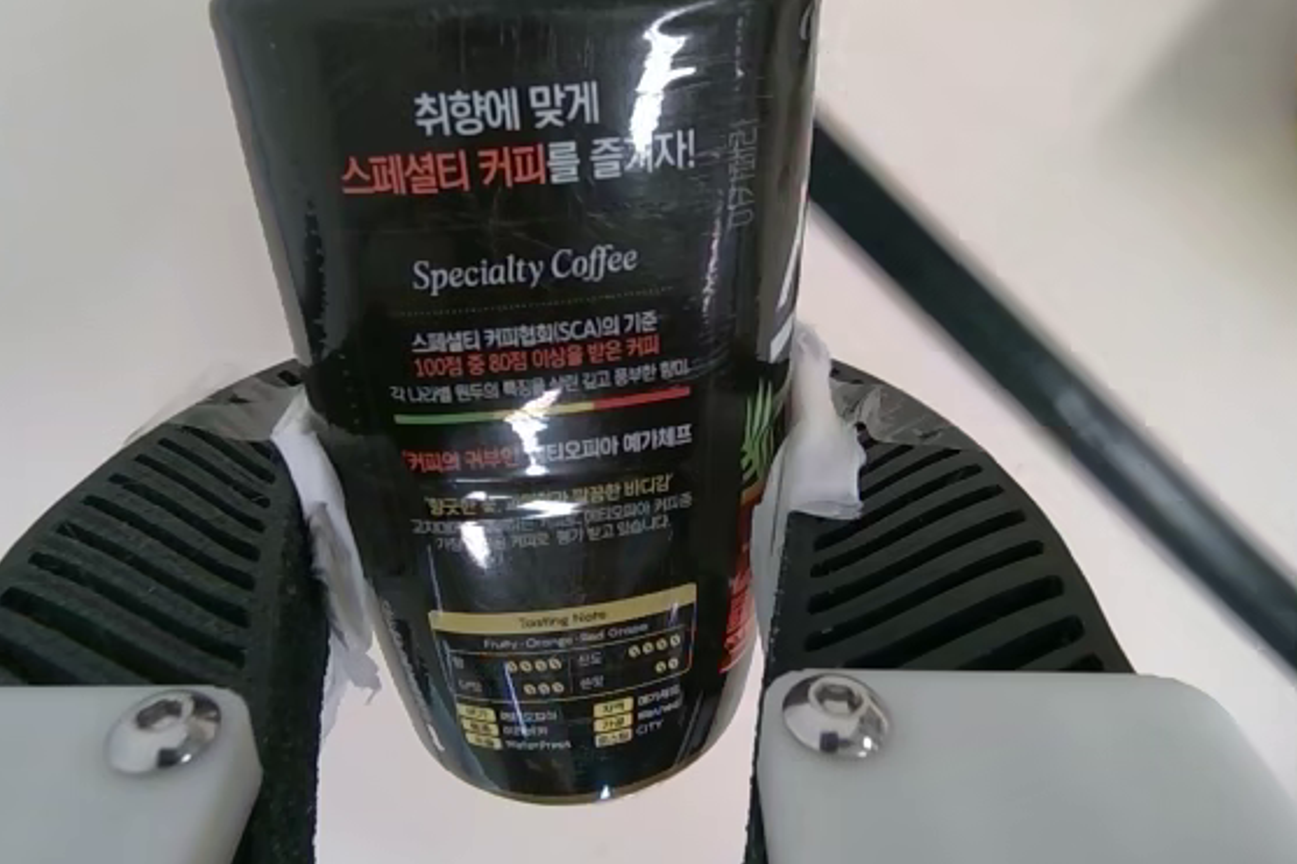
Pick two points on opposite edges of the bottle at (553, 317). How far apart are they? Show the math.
True span ≈ 5.2 cm
Edges: (287, 317), (792, 317)
Apparent span = 792 - 287 = 505 px
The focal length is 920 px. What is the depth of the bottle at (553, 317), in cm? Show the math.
Depth = focal length * true span / apparent span = 920 * 5.2 / 505 = 9.5 cm
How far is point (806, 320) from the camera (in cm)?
24.4
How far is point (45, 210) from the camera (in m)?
0.262
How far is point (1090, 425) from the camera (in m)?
0.241
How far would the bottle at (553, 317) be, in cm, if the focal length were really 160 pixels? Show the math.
Depth = focal length * true span / apparent span = 160 * 5.2 / 505 = 1.6 cm
